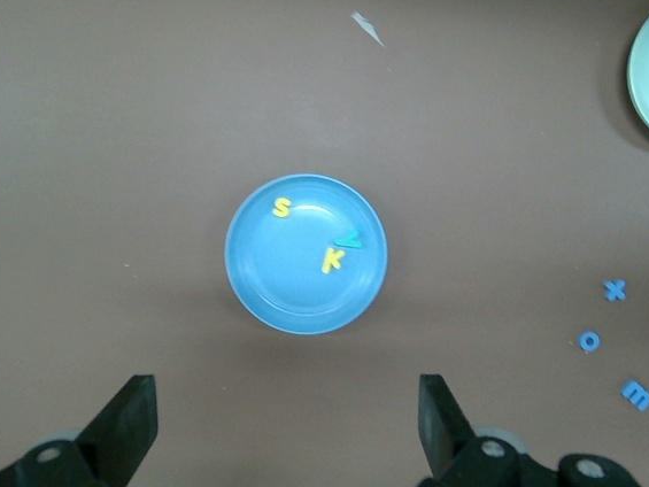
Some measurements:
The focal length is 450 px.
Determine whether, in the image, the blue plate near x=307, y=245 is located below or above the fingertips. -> above
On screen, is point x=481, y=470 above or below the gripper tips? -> below
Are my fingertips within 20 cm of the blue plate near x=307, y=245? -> no
